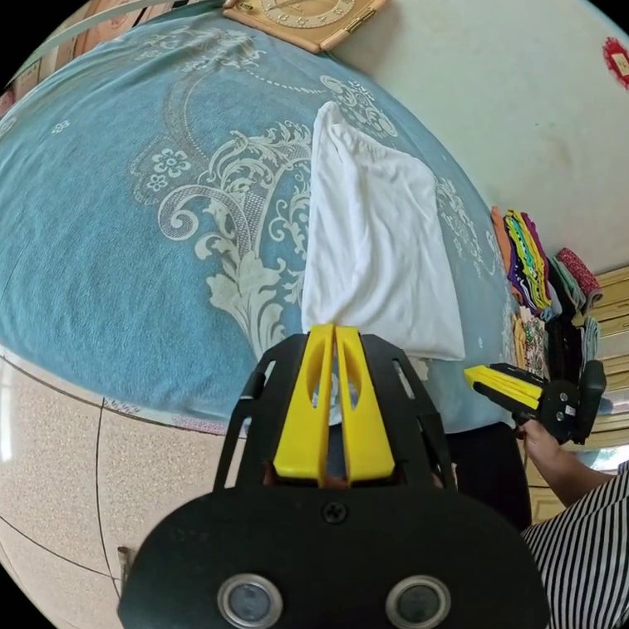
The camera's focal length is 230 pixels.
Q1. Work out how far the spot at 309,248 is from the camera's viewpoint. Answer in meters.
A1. 0.290

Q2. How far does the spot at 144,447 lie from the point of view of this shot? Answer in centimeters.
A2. 64.1

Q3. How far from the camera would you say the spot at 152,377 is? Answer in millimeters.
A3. 181

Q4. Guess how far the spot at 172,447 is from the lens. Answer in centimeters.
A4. 69.7

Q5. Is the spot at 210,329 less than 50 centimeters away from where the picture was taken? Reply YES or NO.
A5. YES

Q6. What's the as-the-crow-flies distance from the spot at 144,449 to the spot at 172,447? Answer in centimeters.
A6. 11.3

